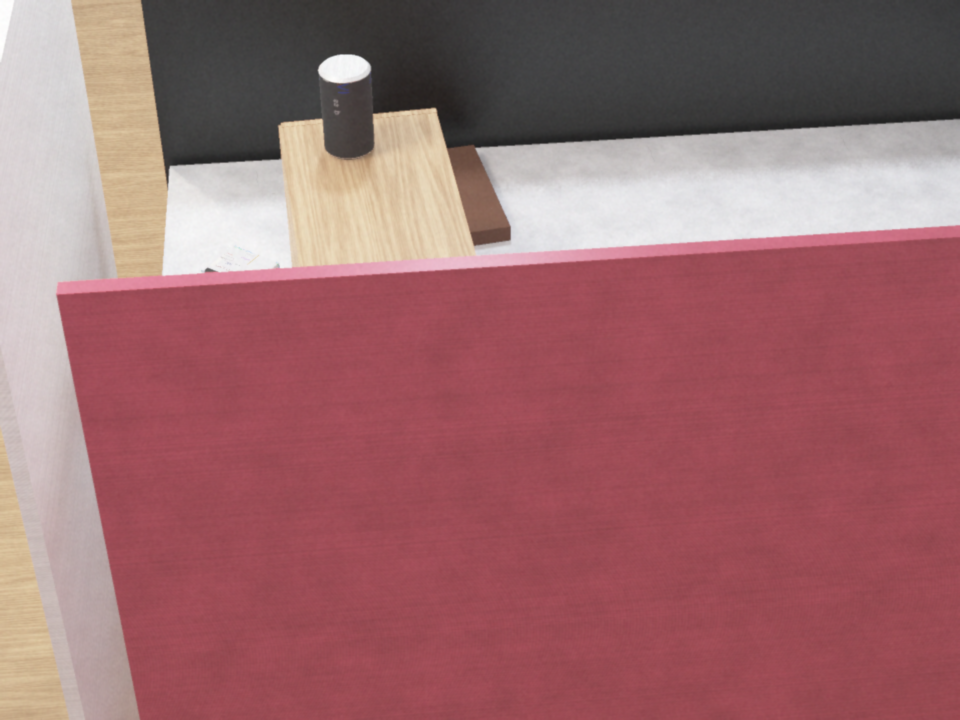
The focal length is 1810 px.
depth to the spot at pixel 350,118 ... 231 cm
depth of the can at 347,107 ... 230 cm
Euclidean the spot at pixel 193,159–the can at 347,107 ... 65 cm
the spot at pixel 377,650 z-depth ... 212 cm
viewer distance to the spot at pixel 193,159 ... 289 cm
closer to viewer the spot at pixel 490,201 vs the spot at pixel 367,81 ... The spot at pixel 367,81
the spot at pixel 301,218 observed depth ... 225 cm
